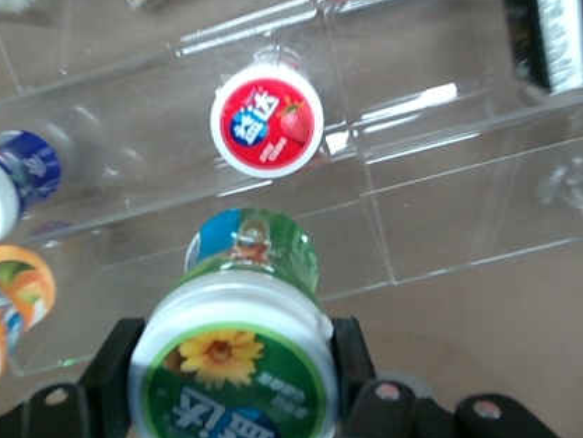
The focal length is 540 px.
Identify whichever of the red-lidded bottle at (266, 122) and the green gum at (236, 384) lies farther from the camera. Looks like the red-lidded bottle.
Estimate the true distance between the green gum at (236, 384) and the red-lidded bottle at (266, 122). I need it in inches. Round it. About 6 inches, straight-line.
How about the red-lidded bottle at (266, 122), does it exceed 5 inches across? nope
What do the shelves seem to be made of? Clear plastic, perhaps acrylic.
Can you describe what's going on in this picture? A black gripper is around a white-lidded green container with a yellow flower on its lid. Behind it are transparent shelves holding a container with a red strawberry label, with blue and orange items partly visible at the left. A dark and pale item is cut off at the upper right, and the background is a plain brownish surface.
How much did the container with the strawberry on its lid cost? I can't tell its price from the photo.
